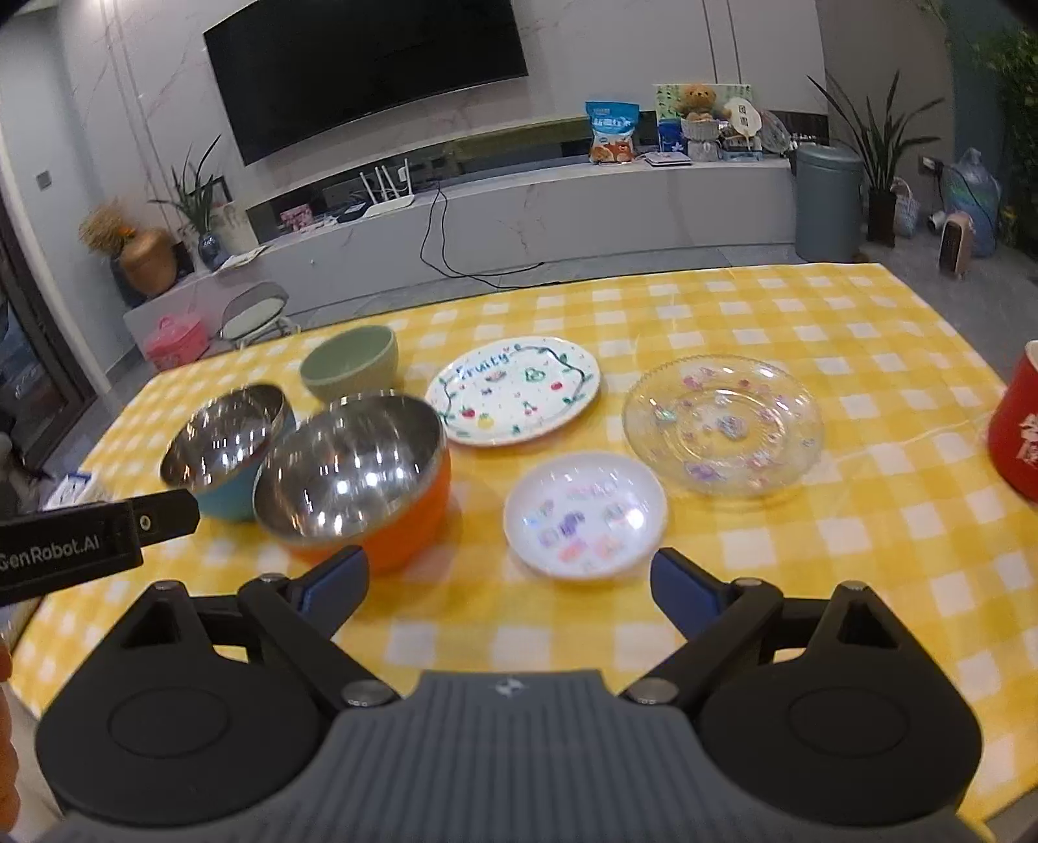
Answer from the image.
**Question:** Would a person carrying the orange steel bowl @ <354, 471> over to the fruit-print plate @ <516, 399> have to move it toward the right or the left side of the photo?
**Answer:** right

**Question:** In this image, would the small white dish @ <584, 516> be right or left of the teal steel bowl @ <224, 448>?
**Answer:** right

**Question:** For grasp planning: is the width of the small white dish @ <584, 516> less than 0.04m? Return a boolean.
**Answer:** false

